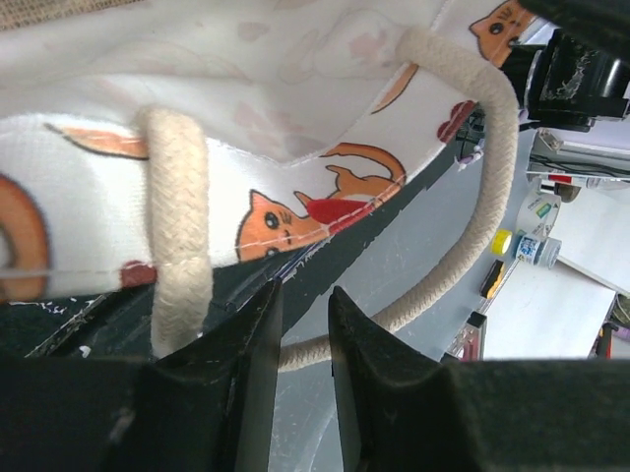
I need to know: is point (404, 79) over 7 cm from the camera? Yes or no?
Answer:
yes
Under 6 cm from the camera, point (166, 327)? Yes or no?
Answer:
no
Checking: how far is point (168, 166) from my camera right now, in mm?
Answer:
It's 72 mm away.
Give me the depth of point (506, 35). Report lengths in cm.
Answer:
11.3 cm.
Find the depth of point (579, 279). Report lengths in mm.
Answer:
I'd estimate 2317 mm.
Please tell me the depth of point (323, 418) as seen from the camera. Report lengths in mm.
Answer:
Roughly 428 mm.
